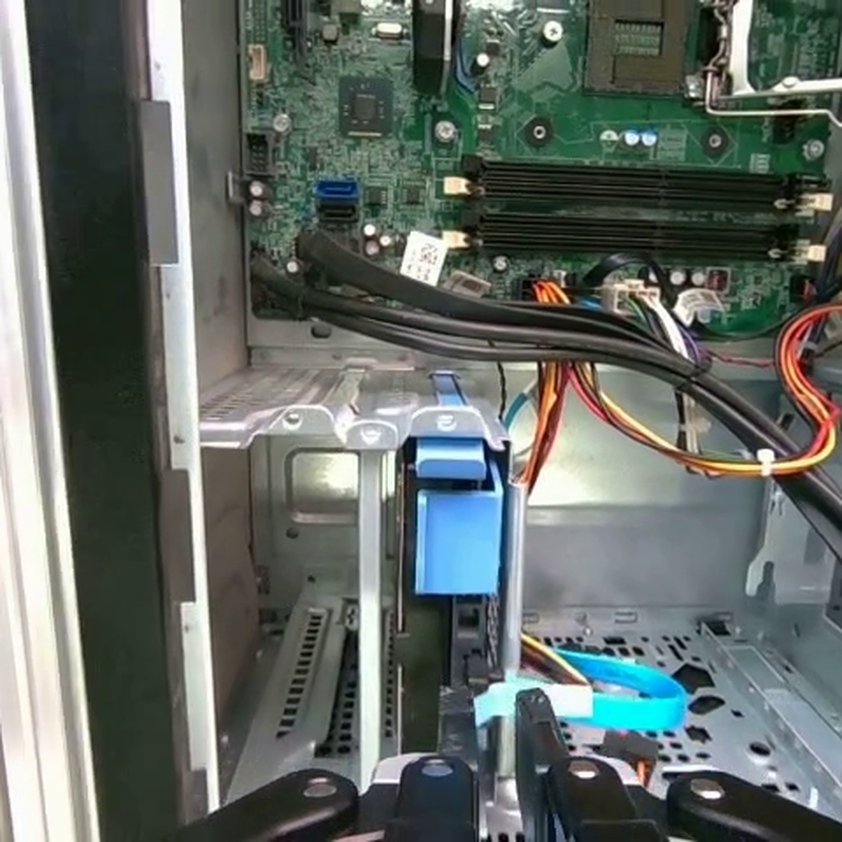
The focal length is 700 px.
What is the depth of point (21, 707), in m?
0.153
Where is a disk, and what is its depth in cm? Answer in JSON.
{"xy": [456, 528], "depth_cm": 17.2}
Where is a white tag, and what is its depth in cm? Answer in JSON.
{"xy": [421, 262], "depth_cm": 22.6}
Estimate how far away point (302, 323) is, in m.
0.301
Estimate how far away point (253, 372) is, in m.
0.285
